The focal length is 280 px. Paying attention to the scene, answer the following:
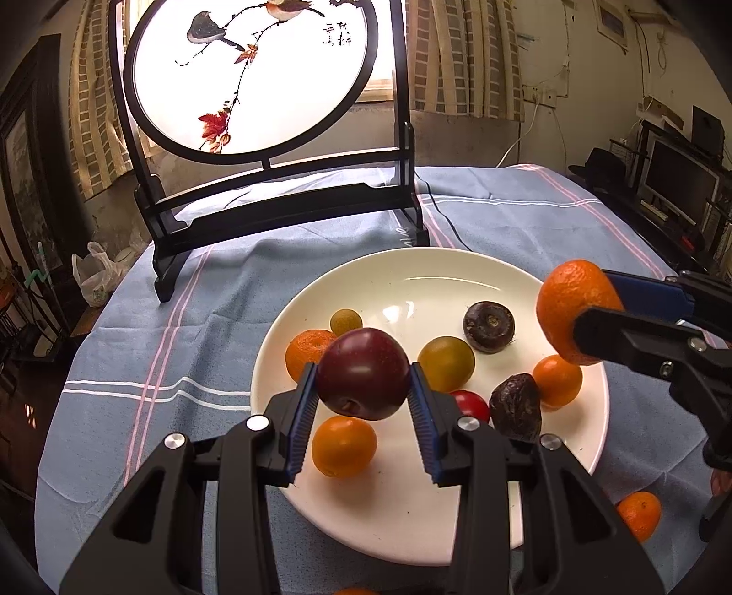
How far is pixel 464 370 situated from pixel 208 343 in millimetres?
213

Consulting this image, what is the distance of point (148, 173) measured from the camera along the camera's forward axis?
0.856 feet

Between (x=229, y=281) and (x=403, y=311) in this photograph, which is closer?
(x=403, y=311)

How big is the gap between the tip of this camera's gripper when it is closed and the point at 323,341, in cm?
6.1

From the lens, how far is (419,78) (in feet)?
2.147

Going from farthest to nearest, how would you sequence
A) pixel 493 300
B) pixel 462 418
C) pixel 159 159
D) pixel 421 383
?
pixel 159 159 → pixel 493 300 → pixel 421 383 → pixel 462 418

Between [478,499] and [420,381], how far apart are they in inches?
2.19

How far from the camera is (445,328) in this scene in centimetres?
22.9

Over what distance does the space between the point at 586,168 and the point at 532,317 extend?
3.835 feet

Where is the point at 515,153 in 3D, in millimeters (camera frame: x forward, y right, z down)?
(891, 615, -590)

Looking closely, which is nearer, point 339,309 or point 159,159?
point 339,309

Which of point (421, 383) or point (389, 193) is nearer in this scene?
point (421, 383)

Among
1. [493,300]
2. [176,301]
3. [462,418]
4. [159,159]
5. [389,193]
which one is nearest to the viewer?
[462,418]

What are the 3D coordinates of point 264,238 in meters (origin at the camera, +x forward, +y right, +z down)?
(0.367, -0.134, -0.087)

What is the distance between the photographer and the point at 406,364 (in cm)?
11.0

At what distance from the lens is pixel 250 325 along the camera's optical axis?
0.257 m

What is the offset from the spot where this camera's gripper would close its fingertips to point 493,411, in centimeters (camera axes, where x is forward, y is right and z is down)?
(1.2, 7.7, 3.0)

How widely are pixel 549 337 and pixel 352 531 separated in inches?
5.09

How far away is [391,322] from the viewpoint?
0.237 metres

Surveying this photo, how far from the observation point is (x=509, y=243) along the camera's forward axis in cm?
32.4

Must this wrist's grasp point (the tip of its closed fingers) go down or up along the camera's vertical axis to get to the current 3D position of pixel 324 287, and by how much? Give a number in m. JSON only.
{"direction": "up", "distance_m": 0.047}

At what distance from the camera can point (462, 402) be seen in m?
0.150

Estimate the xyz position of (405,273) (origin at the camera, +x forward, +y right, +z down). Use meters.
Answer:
(0.262, 0.041, -0.026)

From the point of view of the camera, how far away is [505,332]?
19.5 cm

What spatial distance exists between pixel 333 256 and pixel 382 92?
0.806 meters

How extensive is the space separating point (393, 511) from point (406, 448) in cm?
4.3

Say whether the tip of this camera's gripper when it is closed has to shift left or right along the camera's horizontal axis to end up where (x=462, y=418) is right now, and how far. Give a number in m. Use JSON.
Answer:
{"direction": "right", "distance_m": 0.032}
